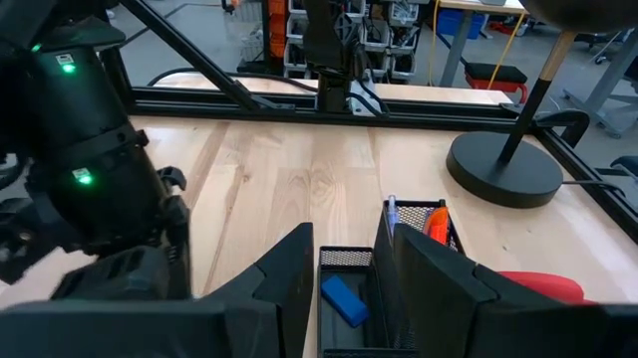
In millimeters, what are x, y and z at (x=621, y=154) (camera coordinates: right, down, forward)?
(1900, -161, 2017)

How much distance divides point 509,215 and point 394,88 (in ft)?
1.21

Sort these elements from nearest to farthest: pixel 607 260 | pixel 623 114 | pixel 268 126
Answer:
1. pixel 607 260
2. pixel 268 126
3. pixel 623 114

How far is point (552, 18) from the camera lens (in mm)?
329

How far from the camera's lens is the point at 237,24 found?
3.14 metres

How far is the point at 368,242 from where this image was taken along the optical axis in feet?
1.19

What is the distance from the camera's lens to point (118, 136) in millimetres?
190

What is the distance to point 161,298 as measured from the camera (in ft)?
0.52

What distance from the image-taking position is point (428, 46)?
3030 millimetres

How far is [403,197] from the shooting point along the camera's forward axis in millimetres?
425

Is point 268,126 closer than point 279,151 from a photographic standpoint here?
No

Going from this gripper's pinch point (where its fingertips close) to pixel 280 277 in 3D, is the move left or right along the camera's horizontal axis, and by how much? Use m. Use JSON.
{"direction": "left", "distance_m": 0.019}

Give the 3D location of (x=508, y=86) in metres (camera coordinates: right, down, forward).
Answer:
(1.241, -0.621, 2.108)

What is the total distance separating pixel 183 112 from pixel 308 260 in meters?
0.53

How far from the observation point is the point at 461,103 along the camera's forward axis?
601 millimetres

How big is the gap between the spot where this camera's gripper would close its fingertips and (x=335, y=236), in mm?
264

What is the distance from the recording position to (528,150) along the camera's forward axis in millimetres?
478

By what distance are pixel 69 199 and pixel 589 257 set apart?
491 millimetres

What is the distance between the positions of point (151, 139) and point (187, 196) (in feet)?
0.52

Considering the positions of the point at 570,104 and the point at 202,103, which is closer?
the point at 202,103

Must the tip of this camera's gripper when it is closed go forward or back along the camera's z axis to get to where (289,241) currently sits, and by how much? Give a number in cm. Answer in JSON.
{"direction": "back", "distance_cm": 2.1}

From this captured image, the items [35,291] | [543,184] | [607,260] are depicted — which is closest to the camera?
[35,291]

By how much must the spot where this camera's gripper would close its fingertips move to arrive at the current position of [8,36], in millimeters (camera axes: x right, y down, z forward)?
(-140, -78, 24)

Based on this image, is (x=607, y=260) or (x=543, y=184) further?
(x=543, y=184)

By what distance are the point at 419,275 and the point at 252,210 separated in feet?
1.08

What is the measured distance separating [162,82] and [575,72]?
369.9cm

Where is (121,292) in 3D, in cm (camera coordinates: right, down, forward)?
(-9.0, 5.1, 14.4)
